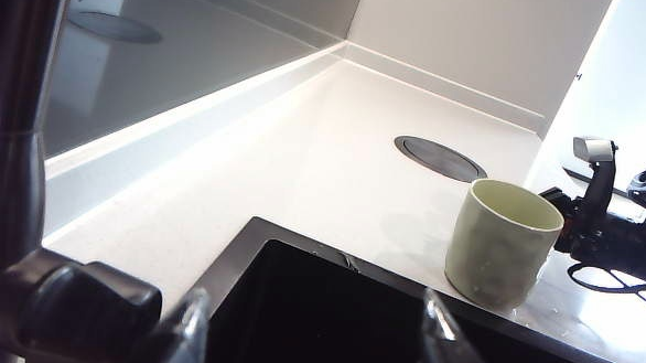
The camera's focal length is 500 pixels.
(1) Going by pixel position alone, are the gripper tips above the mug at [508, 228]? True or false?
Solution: false
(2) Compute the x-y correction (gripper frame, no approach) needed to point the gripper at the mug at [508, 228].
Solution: right by 0.134 meters / down by 0.222 meters
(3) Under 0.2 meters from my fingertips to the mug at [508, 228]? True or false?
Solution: false
